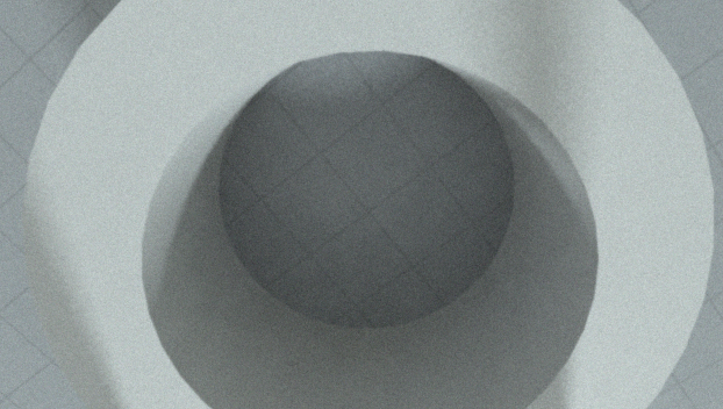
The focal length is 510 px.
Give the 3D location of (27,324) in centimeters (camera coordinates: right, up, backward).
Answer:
(-9.3, -3.3, -14.2)

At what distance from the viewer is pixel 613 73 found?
2.93 inches

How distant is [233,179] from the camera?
0.424 feet

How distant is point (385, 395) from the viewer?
0.380 feet

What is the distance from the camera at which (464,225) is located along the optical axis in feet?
0.437

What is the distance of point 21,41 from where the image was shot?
0.119 metres

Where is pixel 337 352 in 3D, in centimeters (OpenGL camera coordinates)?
(-0.6, -3.8, -13.1)

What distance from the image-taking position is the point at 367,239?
5.29 inches

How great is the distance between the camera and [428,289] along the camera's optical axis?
0.139 m

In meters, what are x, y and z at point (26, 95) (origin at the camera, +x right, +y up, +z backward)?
(-0.080, 0.026, -0.123)

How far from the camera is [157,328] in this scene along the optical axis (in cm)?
8.9

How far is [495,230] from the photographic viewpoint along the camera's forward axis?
0.134 meters
